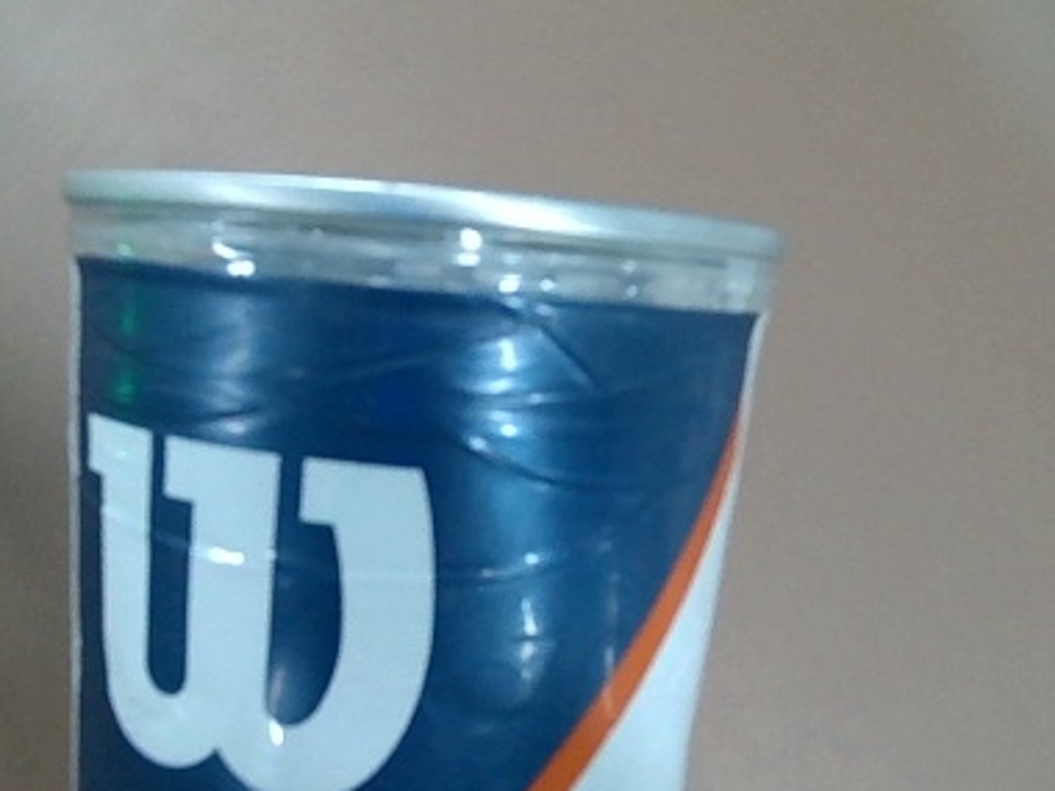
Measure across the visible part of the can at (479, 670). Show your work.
Physical size: about 6.1 cm
Edge pixels: (76, 670), (701, 670)
Size in the image = 701 - 76 = 625 px
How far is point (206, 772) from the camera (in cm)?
9.6
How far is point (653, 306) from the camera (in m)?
0.091
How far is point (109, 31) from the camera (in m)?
0.323
